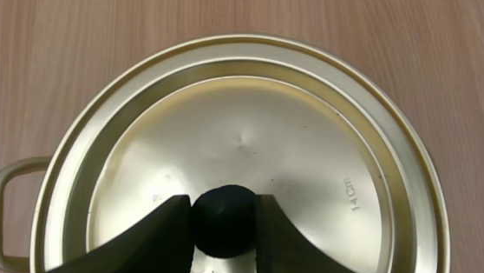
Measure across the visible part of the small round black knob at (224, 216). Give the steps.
Actual span ≈ 2.5 cm
Endpoints: (224, 186), (224, 258)
Span in the image = 258 − 186 = 72 px
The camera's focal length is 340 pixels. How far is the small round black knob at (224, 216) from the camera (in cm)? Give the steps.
Depth = focal length × actual span / span in the image = 340 × 2.5 / 72 = 11.8 cm
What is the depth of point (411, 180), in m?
0.136
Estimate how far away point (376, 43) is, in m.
0.282
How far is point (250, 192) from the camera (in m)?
0.126
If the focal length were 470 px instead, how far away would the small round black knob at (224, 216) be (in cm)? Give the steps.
Depth = focal length × actual span / span in the image = 470 × 2.5 / 72 = 16.3 cm
